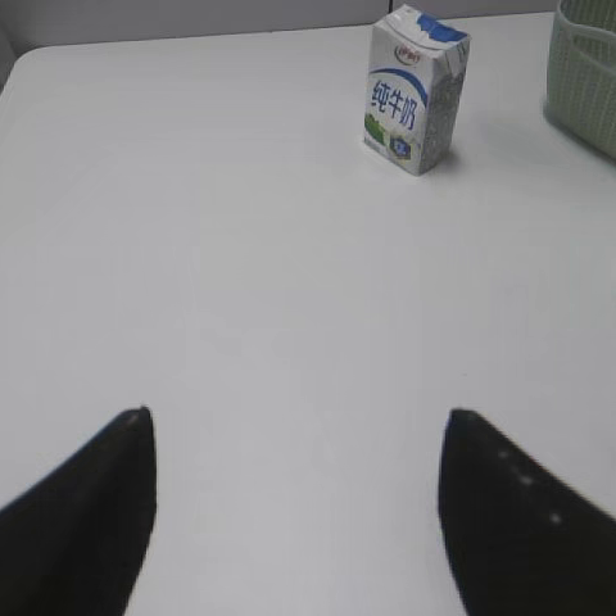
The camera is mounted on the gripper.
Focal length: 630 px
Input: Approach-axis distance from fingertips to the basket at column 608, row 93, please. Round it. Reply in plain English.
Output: About 0.38 meters.
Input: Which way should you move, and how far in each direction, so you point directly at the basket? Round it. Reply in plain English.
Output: 0.23 meters right and 0.04 meters up to line up with the basket.
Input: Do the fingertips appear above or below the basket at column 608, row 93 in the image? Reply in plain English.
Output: In the image, the fingertips are below the basket at column 608, row 93.
